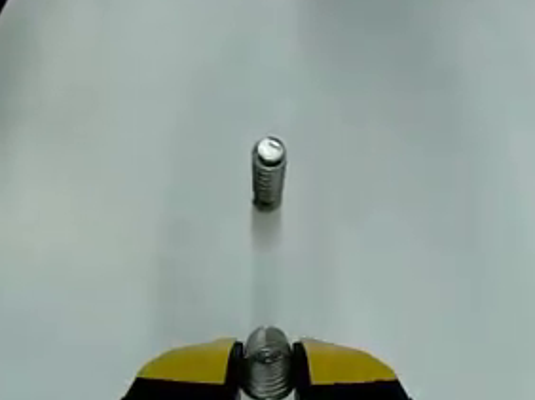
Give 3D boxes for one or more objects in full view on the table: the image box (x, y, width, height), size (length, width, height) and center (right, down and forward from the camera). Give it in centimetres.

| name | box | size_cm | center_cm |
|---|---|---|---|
| silver metal cylinder | [252, 136, 34, 74] | [1.3, 1.2, 5.8] | [0.0, -0.9, 19.8] |

